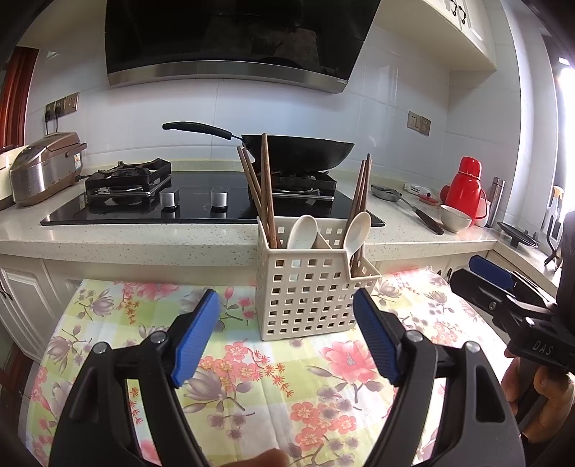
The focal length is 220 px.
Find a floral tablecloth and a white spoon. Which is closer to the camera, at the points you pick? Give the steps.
Floral tablecloth: pixel (234, 388), depth ≈ 20.3 cm
White spoon: pixel (304, 232), depth ≈ 27.5 cm
Compare the depths: 20.3 < 27.5
Closer to the camera: floral tablecloth
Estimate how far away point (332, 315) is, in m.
0.28
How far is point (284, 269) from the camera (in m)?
0.22
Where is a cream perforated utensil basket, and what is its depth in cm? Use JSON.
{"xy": [309, 298], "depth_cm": 24.8}
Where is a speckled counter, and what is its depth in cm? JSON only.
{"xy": [144, 241], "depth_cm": 28.2}
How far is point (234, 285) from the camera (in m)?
0.36
